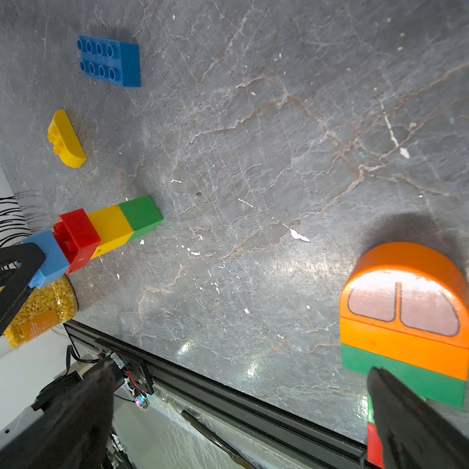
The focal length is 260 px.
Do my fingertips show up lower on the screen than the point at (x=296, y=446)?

No.

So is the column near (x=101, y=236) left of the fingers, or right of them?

Left.

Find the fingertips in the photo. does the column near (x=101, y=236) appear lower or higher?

Higher.

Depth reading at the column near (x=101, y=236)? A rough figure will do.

0.24 m.

